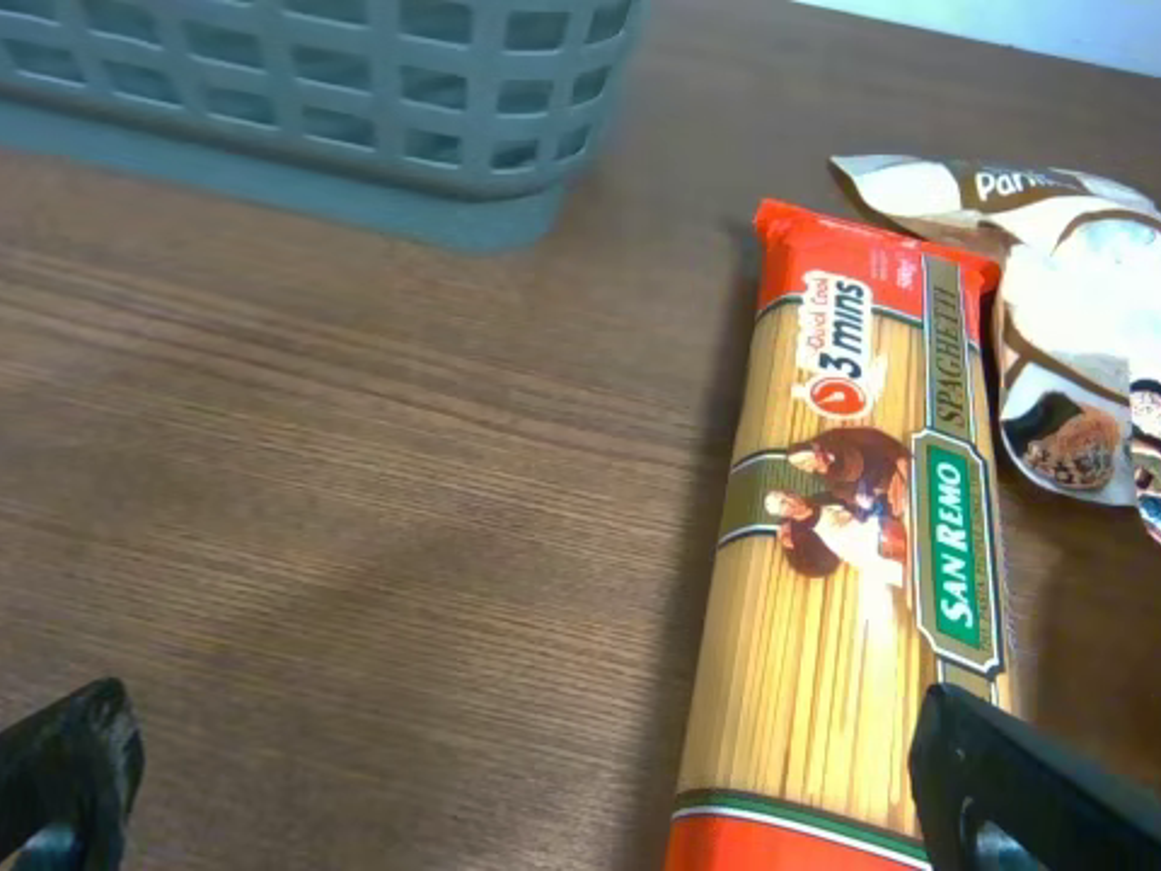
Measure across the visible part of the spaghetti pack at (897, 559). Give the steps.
Actual span ≈ 7.8 cm
Edge pixels: (720, 535), (998, 574)
Span in pixels = √((998 - 720)² + (574 - 535)²) = 281 px
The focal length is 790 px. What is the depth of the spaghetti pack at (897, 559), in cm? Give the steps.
Distance from the camera = focal length × actual span / span in pixels = 790 × 7.8 / 281 = 21.9 cm
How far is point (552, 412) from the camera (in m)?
0.279
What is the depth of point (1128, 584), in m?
0.263
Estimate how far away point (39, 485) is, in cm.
23.6
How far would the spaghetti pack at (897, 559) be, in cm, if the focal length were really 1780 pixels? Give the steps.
Distance from the camera = focal length × actual span / span in pixels = 1780 × 7.8 / 281 = 49.4 cm
